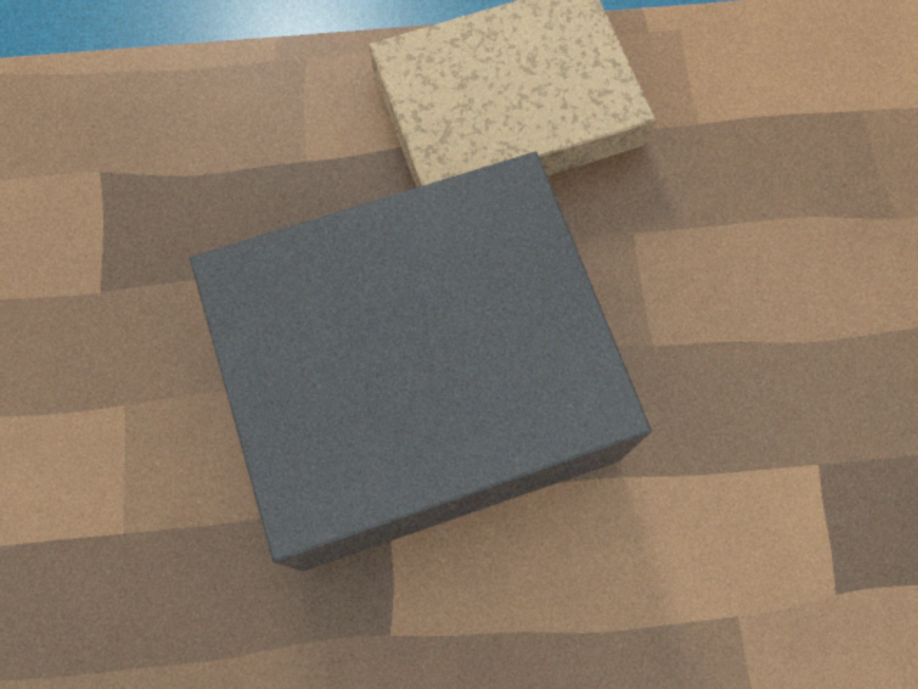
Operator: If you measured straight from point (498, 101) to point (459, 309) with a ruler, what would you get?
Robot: ~10.7cm
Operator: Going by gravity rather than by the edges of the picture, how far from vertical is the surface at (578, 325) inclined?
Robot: ~90 deg
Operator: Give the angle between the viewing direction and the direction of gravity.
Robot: ~17 deg
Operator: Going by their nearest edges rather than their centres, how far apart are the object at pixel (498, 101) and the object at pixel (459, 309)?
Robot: ~1.5cm
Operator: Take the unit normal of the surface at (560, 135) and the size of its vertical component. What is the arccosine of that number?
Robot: ~0 deg
